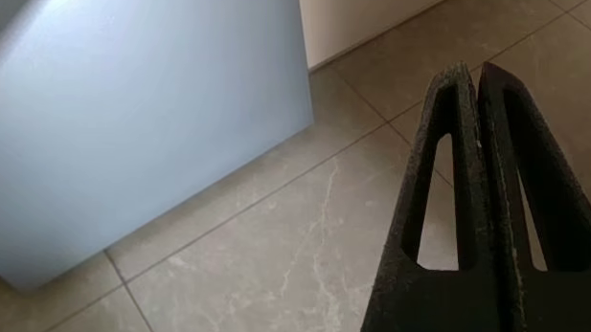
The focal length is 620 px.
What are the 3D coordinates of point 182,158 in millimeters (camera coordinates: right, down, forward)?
(-201, -18, 1208)

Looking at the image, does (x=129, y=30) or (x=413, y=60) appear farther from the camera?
(x=413, y=60)

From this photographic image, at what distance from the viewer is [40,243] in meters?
1.161

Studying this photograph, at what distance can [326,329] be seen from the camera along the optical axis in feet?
3.777

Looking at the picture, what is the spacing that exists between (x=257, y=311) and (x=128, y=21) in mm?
561

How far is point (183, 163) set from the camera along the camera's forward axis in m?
1.216

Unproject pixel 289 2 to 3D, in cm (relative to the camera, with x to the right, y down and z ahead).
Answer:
(-1.0, -28.5, 107.8)

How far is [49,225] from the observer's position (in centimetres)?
114.1

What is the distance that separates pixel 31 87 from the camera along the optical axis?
928mm

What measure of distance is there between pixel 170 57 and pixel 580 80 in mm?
955

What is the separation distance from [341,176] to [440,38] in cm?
46.9

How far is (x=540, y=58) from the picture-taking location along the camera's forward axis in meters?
1.448

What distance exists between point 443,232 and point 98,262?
0.648 metres

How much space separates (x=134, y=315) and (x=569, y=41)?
1157 mm

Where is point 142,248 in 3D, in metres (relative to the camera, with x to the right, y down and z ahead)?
(-0.282, 0.151, 1.284)

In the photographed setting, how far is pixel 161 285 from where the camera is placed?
4.064ft

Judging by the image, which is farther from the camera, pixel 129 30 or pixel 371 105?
pixel 371 105

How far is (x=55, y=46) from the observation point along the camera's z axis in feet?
2.952

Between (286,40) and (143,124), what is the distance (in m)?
0.283

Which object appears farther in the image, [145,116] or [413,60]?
[413,60]

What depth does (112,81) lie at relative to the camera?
99.2cm
